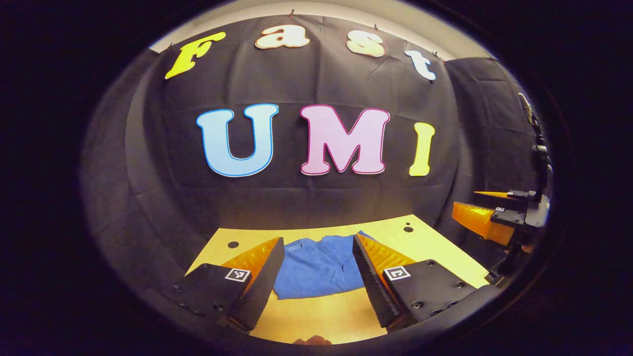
For point <261, 292> and point <269, 256>, whose distance to the camera is larger?
point <269, 256>

Point <219, 274> is how far from the camera? Measure in cm. Leave out the unit.
6.0

Which one is deeper in the image, point <276, 255> or point <236, 259>?
point <276, 255>

